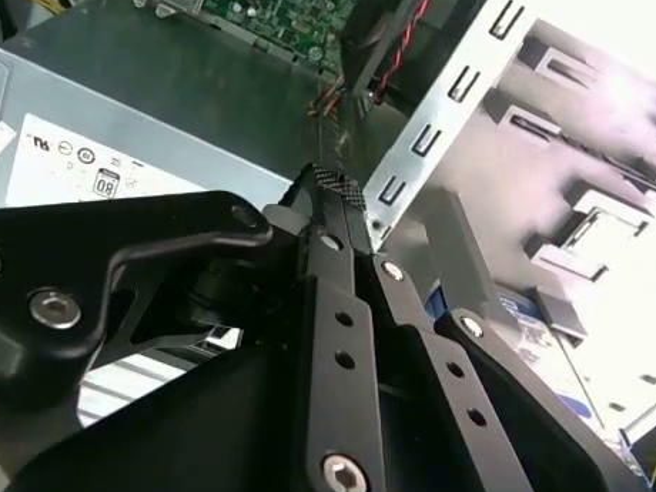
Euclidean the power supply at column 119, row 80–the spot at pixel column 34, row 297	16.2 centimeters
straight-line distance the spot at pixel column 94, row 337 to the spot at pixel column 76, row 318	0.3 centimeters
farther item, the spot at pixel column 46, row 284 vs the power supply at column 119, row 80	The power supply at column 119, row 80
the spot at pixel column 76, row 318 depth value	7.2 centimeters
